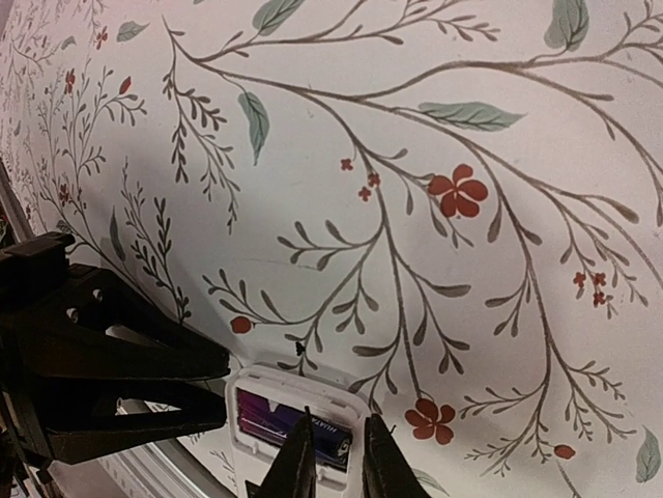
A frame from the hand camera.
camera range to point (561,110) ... 77 millimeters
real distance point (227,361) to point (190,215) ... 60 millimeters
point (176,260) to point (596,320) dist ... 156 millimeters
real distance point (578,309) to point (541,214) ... 29 millimeters
